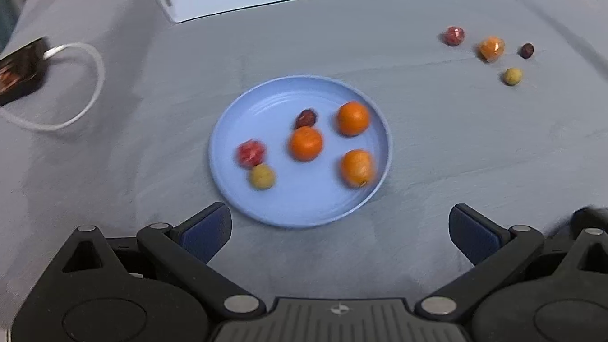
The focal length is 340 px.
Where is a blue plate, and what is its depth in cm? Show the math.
Position in the image: (308, 195)
Edges: (209, 151), (391, 151)
Apparent size = 391 - 209 = 182 px
Actual size ~ 19.8 cm
Depth = focal length * actual size / apparent size = 340 * 19.8 / 182 = 37.0 cm
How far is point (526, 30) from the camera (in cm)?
53.8
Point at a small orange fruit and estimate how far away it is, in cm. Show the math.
Position in the image: (306, 140)
Edges: (298, 159), (313, 128)
Apparent size = sqrt((313 - 298)**2 + (159 - 128)**2) = 34 px
Actual size ~ 3.7 cm
Depth = focal length * actual size / apparent size = 340 * 3.7 / 34 = 37.0 cm
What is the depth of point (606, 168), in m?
0.363
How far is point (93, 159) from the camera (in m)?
0.275
